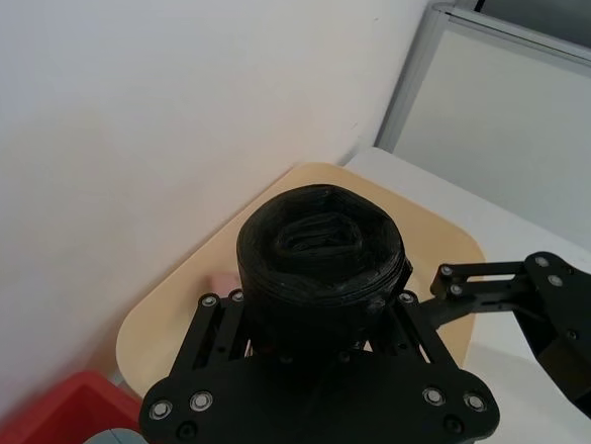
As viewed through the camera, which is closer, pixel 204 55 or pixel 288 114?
pixel 204 55

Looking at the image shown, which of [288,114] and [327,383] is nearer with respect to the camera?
[327,383]

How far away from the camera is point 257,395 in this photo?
113mm

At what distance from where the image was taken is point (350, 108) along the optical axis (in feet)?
1.851

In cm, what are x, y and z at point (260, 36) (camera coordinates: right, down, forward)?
(-2.7, -13.9, 29.9)

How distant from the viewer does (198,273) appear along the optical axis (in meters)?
0.368

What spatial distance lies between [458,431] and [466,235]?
382mm

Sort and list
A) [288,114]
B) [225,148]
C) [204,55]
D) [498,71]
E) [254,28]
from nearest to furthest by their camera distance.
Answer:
[204,55], [254,28], [225,148], [288,114], [498,71]

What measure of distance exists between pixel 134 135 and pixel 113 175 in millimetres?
27

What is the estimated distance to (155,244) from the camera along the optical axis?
307mm

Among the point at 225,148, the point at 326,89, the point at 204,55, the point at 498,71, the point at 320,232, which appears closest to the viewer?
the point at 320,232

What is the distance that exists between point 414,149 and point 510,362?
17.53 inches

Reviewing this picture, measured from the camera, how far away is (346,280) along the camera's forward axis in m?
0.118

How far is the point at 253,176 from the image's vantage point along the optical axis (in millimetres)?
403

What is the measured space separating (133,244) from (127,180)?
0.184 feet

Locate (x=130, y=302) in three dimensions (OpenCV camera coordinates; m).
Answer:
(-0.132, 0.065, 0.314)

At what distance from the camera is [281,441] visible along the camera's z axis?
0.100m

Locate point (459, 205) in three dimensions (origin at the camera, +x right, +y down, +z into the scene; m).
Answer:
(0.270, -0.027, 0.657)

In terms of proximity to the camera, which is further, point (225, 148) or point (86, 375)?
point (225, 148)

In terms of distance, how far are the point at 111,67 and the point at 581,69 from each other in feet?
2.225

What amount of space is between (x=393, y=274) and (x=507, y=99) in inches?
26.54

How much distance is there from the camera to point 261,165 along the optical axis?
0.407 m

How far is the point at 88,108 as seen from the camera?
0.656 feet
